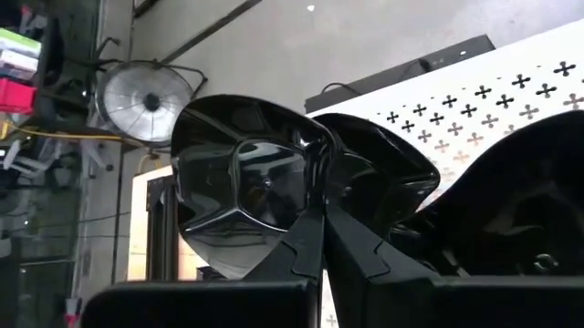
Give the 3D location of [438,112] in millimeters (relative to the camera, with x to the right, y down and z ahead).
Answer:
(79, -29, 165)

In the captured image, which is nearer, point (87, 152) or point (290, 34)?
point (290, 34)

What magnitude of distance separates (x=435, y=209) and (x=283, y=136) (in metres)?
0.072

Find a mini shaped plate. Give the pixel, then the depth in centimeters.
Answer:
[243,197], 13.4 centimeters

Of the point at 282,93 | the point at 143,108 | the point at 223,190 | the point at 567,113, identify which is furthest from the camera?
the point at 143,108

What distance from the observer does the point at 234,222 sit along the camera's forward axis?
5.30 inches

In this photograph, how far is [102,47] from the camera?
319.0cm

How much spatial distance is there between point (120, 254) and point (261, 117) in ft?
9.355

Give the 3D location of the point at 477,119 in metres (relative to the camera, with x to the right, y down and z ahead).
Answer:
(0.093, -0.023, 0.152)

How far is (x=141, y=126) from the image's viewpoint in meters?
1.697

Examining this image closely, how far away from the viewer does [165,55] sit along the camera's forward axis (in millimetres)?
2442

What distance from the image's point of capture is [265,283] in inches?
1.37

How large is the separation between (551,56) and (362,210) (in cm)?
11.3

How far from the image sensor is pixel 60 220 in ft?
10.045

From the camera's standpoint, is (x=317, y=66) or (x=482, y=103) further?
(x=317, y=66)

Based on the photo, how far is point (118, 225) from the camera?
100.65 inches

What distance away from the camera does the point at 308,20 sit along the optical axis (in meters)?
1.556

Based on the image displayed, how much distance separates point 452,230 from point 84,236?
366.0 centimetres
